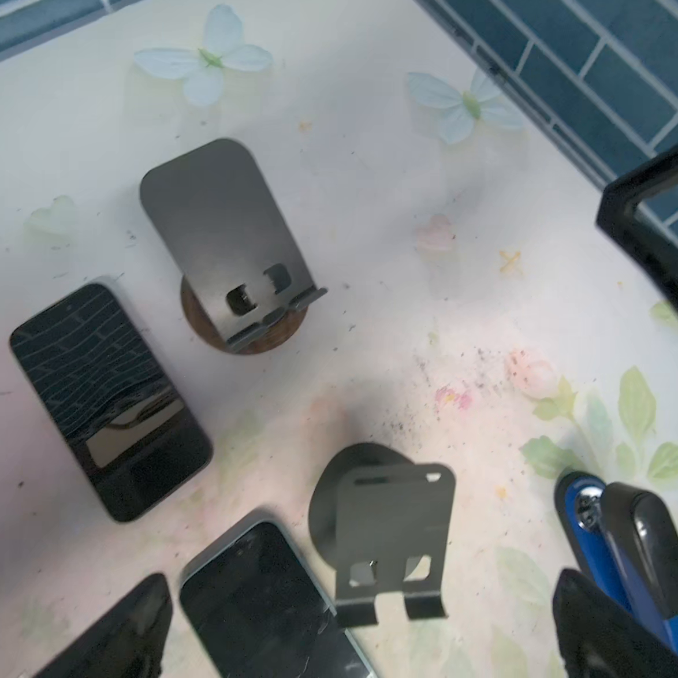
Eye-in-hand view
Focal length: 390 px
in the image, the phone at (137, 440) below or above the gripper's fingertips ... above
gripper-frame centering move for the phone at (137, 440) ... left by 14.4 cm, then down by 6.9 cm
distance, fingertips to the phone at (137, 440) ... 21.8 cm
